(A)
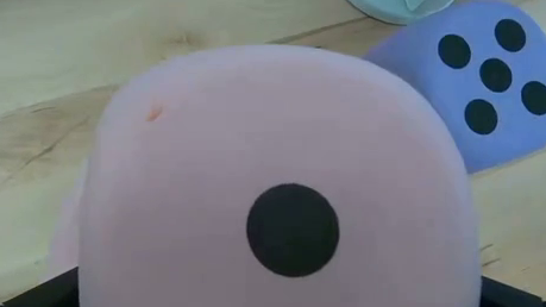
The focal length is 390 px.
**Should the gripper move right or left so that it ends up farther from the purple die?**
left

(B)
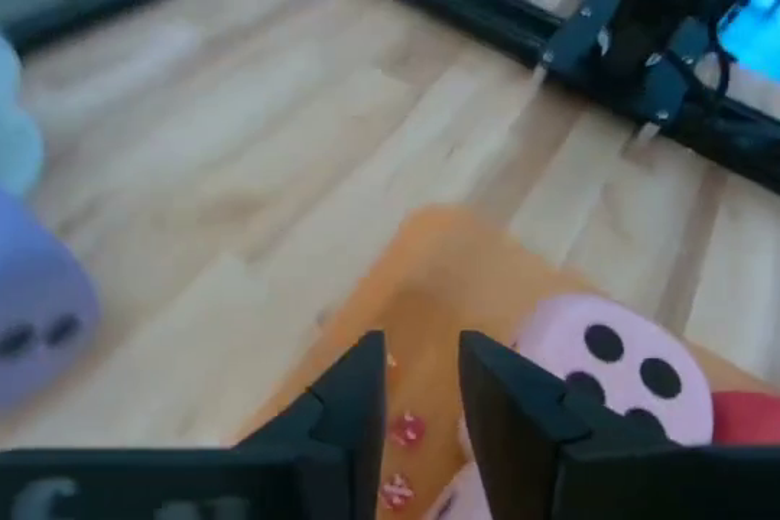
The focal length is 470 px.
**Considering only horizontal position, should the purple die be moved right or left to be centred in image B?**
right

